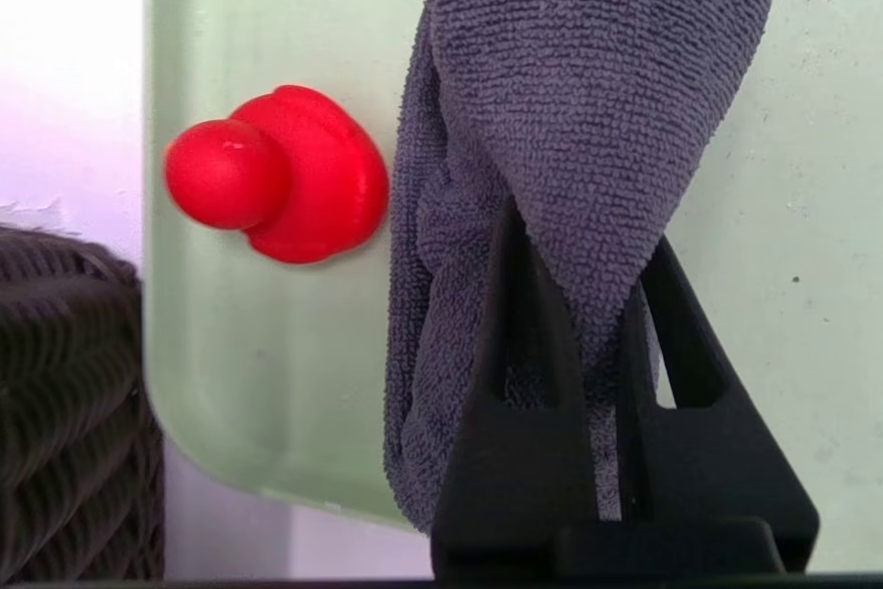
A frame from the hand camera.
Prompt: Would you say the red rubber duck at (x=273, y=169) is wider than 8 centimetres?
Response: no

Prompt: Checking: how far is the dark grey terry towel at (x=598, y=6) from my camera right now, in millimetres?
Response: 93

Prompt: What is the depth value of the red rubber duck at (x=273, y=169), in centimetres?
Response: 15.4

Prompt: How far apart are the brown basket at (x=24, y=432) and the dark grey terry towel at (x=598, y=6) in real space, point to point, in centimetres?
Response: 15.0

